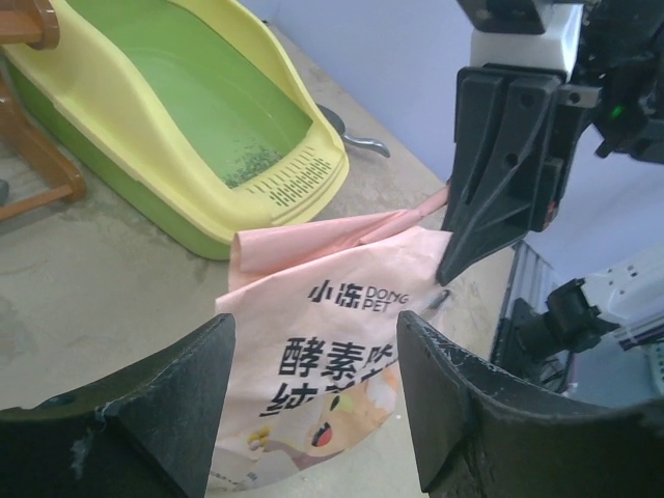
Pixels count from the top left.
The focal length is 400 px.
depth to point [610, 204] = 77.4 centimetres
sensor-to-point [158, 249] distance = 42.1 centimetres
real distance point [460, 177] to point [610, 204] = 70.1 centimetres
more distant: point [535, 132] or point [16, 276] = Point [16, 276]
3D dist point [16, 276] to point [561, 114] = 42.7 centimetres
